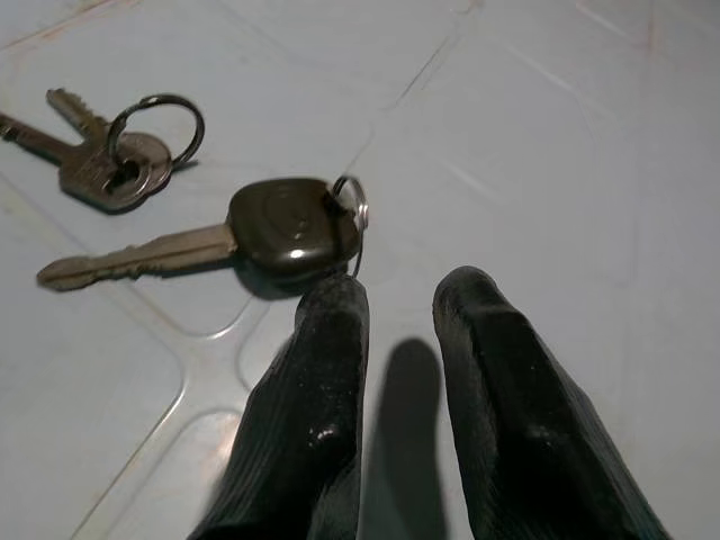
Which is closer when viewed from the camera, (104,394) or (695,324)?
(104,394)

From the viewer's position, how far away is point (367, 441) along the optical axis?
10.5cm

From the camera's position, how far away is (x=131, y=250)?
11.2 cm

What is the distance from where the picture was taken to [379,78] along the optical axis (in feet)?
0.608

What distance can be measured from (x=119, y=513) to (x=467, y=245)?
11.6cm

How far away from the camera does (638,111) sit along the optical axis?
236mm

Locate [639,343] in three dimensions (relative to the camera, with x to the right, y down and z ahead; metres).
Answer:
(0.093, 0.026, 0.148)

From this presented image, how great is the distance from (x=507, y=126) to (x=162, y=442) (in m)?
0.174

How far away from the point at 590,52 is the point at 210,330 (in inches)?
10.39

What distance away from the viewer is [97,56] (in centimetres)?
14.6

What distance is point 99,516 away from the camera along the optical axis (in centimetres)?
8.5

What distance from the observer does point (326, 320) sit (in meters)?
0.080

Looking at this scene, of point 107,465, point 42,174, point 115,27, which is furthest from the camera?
point 115,27

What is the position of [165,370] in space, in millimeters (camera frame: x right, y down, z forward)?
(-43, 24, 102)

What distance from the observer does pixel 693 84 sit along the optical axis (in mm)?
277

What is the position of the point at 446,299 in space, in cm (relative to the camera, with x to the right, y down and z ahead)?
(2.0, 0.8, 9.9)

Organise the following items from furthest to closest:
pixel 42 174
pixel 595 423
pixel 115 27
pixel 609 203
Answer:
pixel 609 203, pixel 115 27, pixel 42 174, pixel 595 423

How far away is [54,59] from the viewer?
0.460ft

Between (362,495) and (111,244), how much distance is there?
8.5cm

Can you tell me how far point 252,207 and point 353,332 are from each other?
57 millimetres

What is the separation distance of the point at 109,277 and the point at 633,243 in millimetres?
181

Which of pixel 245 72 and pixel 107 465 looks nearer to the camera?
pixel 107 465
